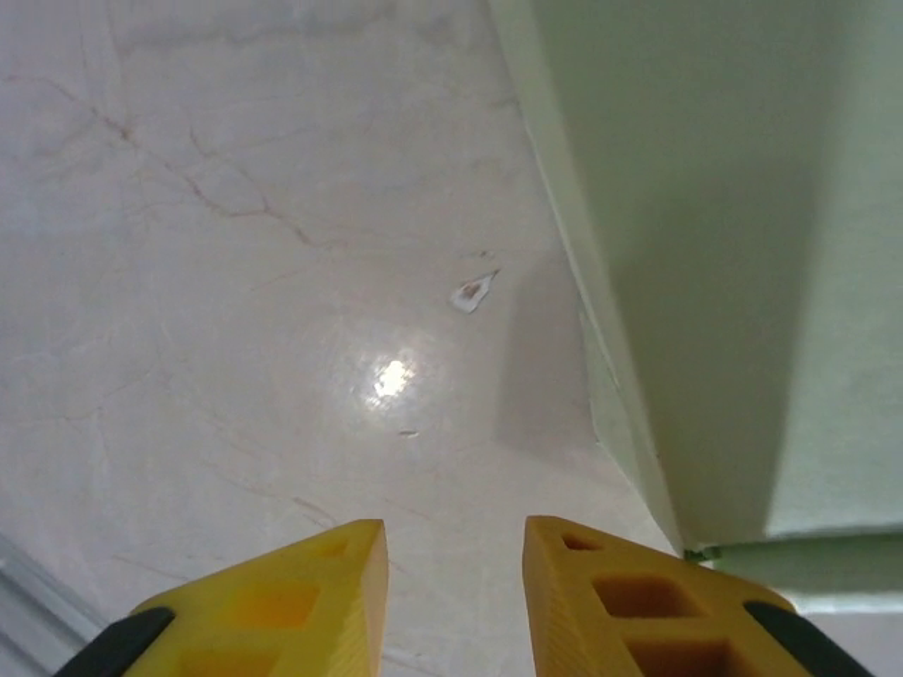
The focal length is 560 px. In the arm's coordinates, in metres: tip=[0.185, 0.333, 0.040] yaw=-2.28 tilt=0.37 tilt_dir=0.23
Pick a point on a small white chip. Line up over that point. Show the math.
Small white chip: at (473, 292)
Going straight down, the gripper lands at: (493, 471)
Offset right in the picture ~ -0.004 m
Offset up in the picture ~ 0.040 m
Picture right, in the arm's axes = (cos(yaw), sin(yaw)) = (cos(-2.28), sin(-2.28)) = (-0.651, -0.759)
Picture up, in the arm's axes = (-sin(yaw), cos(yaw)) = (0.759, -0.651)
Move = offset right * picture right + offset up * picture up = -0.004 * (-0.651, -0.759) + 0.040 * (0.759, -0.651) = (0.033, -0.023) m
Goal = tip + move = (0.185, 0.333) + (0.033, -0.023) = (0.218, 0.310) m
Distance to move = sqrt(0.033**2 + (-0.023)**2) = 0.040 m
Lined up to begin with (within 0.02 m)? 0.040 >= 0.02, so no
